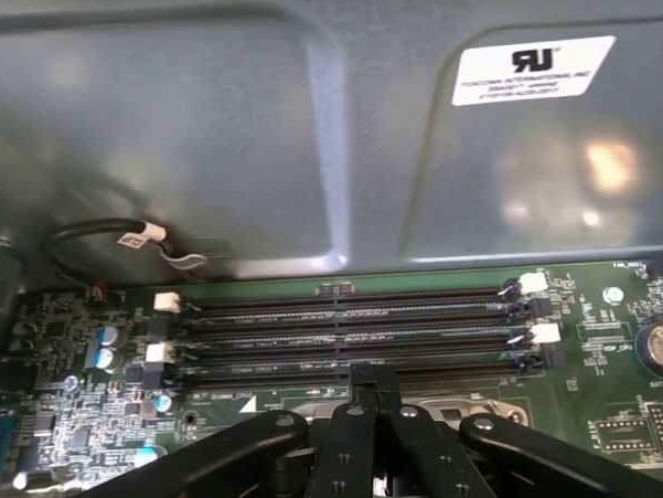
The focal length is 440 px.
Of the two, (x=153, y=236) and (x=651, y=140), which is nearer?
(x=651, y=140)

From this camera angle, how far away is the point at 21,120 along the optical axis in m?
0.10

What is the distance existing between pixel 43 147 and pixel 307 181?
0.07 metres

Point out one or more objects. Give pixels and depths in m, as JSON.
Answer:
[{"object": "grey case wall", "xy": [314, 123], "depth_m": 0.108}]

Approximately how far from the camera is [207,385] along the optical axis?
175 millimetres

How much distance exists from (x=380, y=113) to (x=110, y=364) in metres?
0.15

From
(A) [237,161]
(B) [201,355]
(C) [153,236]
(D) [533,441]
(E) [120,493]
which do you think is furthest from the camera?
(B) [201,355]

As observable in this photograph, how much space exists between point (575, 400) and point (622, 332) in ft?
0.12

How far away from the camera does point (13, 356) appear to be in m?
0.18

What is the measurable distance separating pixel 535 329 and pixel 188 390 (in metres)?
0.14

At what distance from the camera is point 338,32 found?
0.266ft

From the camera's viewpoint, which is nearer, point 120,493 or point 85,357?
point 120,493

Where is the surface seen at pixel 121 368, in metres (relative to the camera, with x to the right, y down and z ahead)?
(-0.087, 0.049, 0.181)

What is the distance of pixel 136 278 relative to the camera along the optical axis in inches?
7.44

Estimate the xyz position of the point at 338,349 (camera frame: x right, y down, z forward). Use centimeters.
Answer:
(0.3, 4.1, 17.7)

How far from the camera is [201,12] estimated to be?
0.08m

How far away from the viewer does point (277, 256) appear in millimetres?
183

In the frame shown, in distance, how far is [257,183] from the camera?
133 millimetres
